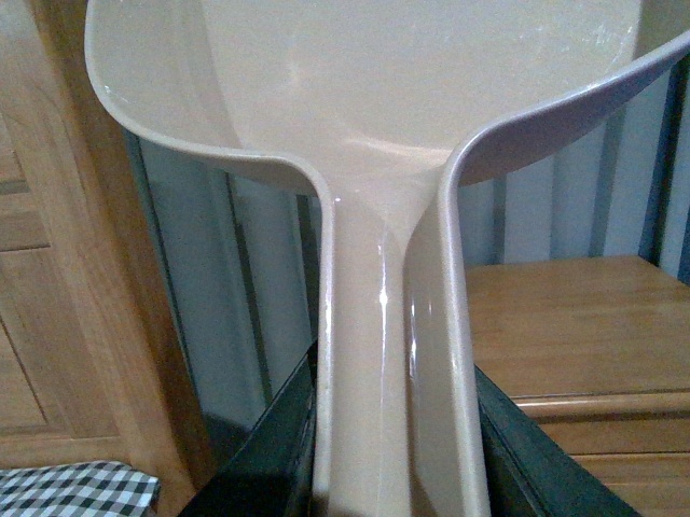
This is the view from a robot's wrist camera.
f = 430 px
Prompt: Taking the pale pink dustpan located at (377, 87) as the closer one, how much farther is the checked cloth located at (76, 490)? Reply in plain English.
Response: The difference in camera distance, the checked cloth located at (76, 490) minus the pale pink dustpan located at (377, 87), is 27.7cm.

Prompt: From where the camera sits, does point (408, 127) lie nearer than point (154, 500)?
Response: yes

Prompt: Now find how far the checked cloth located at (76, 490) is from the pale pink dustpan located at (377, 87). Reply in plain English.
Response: Straight-line distance, the pale pink dustpan located at (377, 87) to the checked cloth located at (76, 490): 51.5cm.

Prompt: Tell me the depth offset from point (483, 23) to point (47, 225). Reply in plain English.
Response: In this image, point (47, 225) is behind point (483, 23) by roughly 21.4cm.

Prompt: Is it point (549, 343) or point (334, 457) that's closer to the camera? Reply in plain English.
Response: Looking at point (549, 343) and point (334, 457), what sits nearer the lens is point (334, 457).

